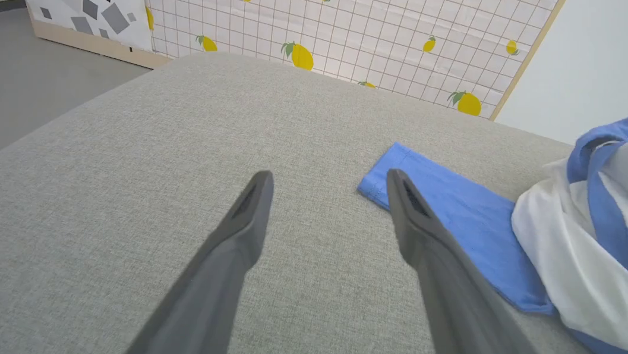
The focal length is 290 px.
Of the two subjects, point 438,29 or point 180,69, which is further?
point 438,29

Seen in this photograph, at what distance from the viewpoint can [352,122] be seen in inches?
14.28

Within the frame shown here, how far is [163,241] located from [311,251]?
0.106 meters

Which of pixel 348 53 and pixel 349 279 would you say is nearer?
pixel 349 279

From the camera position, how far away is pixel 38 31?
1132 millimetres

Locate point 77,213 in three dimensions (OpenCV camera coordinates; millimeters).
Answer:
(-176, 27, 218)

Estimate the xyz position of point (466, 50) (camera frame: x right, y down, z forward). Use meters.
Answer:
(0.470, -0.389, 0.860)

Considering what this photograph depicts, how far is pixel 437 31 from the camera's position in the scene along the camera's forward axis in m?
0.845

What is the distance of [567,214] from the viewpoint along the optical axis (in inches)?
8.49

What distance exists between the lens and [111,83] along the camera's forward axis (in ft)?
3.353

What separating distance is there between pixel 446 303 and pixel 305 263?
0.517ft

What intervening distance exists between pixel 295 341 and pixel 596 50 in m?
1.338

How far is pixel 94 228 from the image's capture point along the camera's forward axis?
0.211 m

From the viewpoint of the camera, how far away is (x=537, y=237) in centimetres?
22.7

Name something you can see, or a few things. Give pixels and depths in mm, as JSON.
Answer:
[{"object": "lemon-print panel", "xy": [358, 14], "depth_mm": 863}]

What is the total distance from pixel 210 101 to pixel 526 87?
1171mm

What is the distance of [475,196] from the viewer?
11.45 inches

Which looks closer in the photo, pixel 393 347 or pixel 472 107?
pixel 393 347
